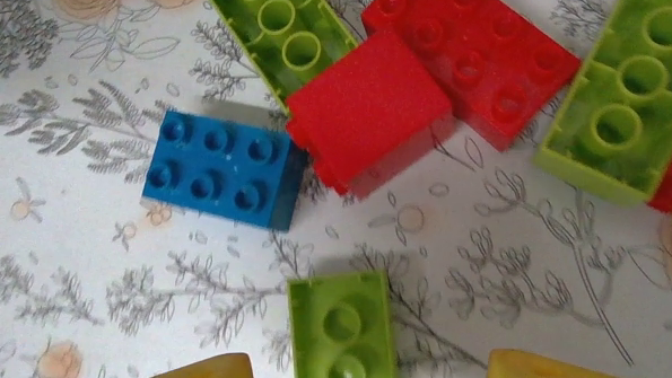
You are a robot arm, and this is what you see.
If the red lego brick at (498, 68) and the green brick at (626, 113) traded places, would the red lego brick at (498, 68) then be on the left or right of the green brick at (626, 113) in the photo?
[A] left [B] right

[B]

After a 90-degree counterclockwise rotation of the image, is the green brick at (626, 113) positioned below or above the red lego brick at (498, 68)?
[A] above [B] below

[A]

